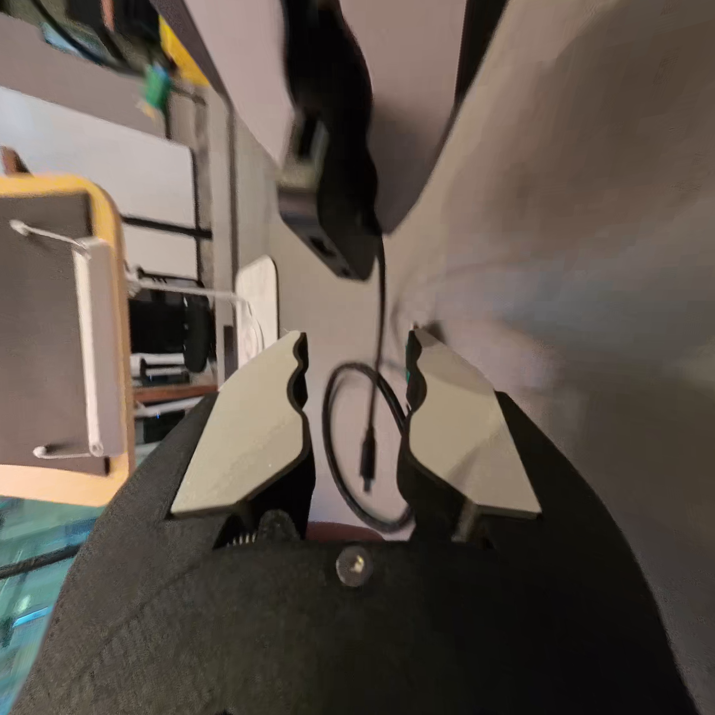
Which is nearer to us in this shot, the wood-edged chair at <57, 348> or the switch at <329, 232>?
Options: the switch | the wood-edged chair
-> the switch
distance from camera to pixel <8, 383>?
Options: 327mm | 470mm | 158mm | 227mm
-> 327mm
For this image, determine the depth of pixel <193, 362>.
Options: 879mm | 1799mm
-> 1799mm
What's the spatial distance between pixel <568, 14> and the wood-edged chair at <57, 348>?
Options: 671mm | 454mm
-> 454mm
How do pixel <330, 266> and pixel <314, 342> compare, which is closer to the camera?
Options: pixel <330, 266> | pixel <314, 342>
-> pixel <330, 266>
